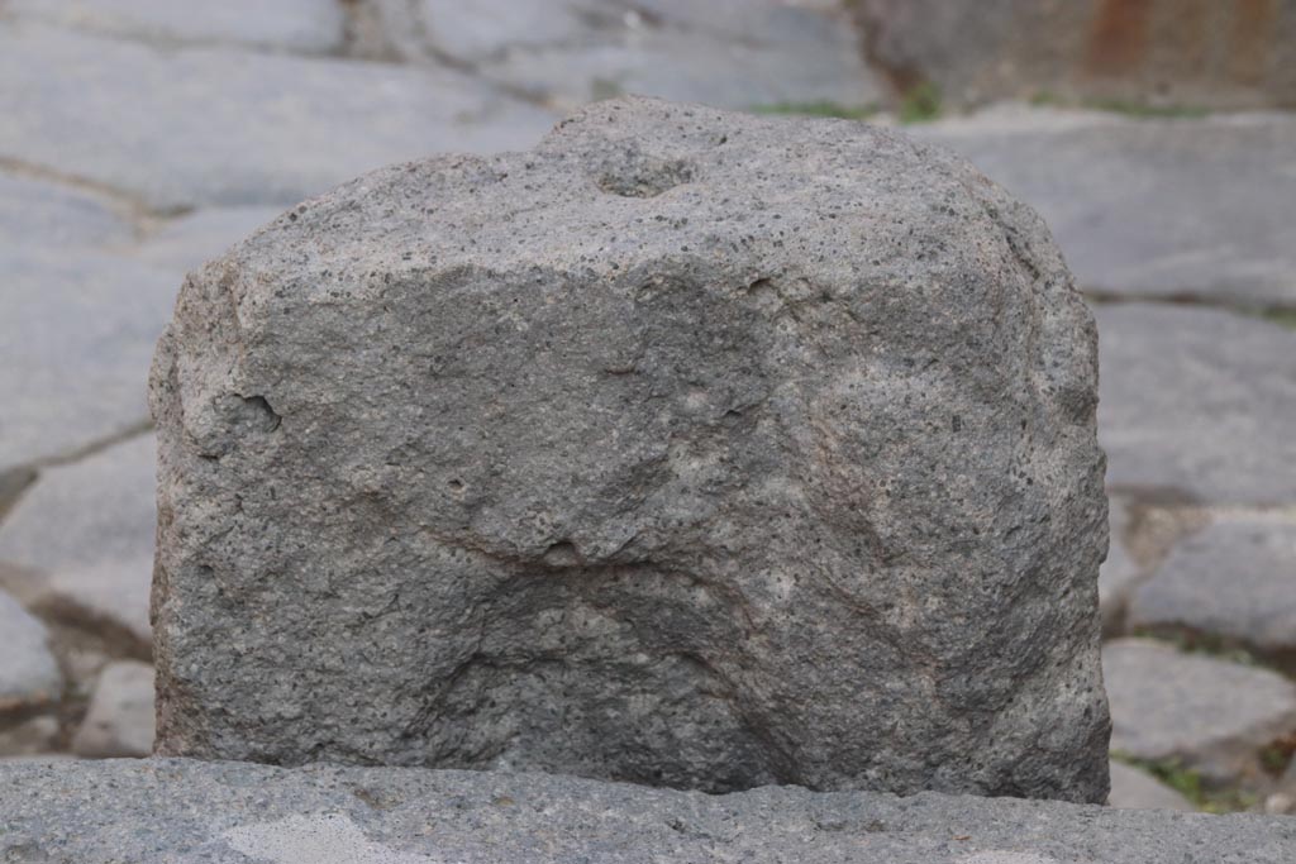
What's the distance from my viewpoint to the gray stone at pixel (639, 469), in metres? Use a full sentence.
From the viewpoint of this photo, the gray stone at pixel (639, 469) is 1.13 m away.
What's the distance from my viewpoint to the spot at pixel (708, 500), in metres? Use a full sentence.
From the viewpoint of this photo, the spot at pixel (708, 500) is 1.14 m away.
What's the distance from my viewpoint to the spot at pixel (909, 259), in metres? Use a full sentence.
From the viewpoint of this photo, the spot at pixel (909, 259) is 1.12 m away.
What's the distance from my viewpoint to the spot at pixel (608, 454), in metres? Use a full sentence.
From the viewpoint of this photo, the spot at pixel (608, 454) is 1.13 m away.
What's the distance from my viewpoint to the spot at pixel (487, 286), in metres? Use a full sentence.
From the viewpoint of this photo, the spot at pixel (487, 286) is 1.12 m away.
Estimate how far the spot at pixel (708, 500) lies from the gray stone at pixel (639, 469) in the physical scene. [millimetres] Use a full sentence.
Going straight from the gray stone at pixel (639, 469) to the spot at pixel (708, 500) covers 33 mm.
